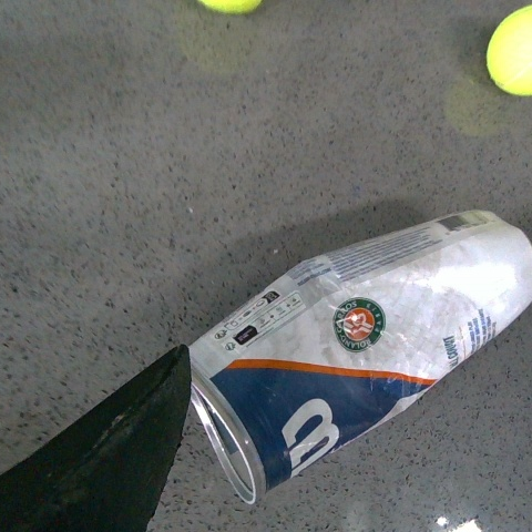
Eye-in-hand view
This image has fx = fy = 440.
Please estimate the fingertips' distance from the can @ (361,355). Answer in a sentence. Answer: The fingertips are 0.104 meters from the can @ (361,355).
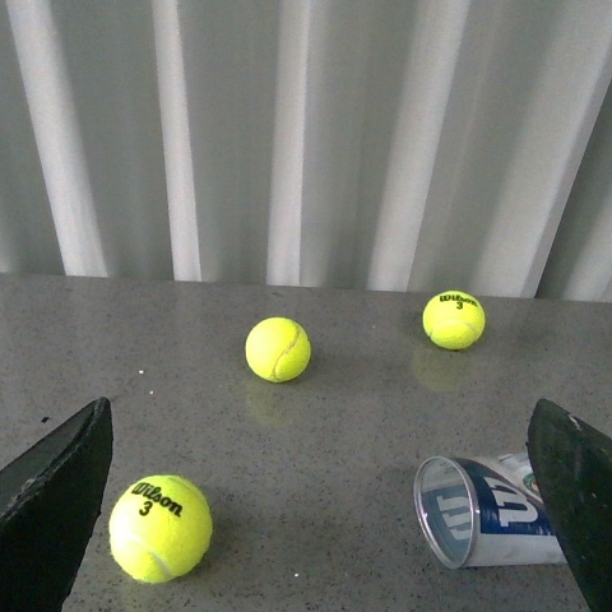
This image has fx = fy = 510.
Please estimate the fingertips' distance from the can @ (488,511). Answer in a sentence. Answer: The fingertips are 0.272 meters from the can @ (488,511).
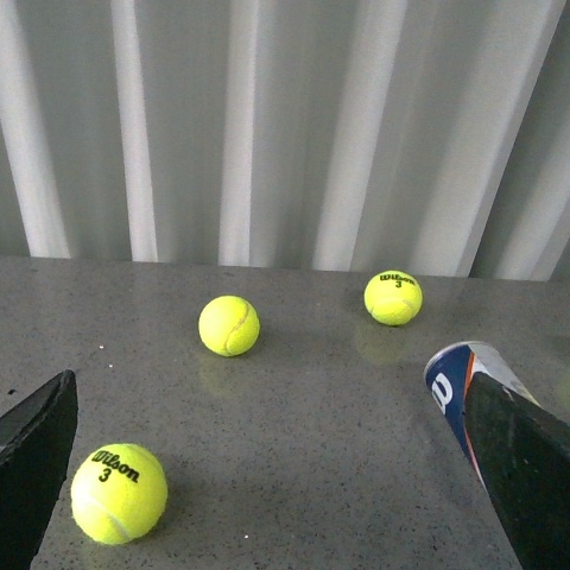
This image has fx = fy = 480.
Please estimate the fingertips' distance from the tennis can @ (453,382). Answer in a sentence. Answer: The fingertips are 0.345 meters from the tennis can @ (453,382).
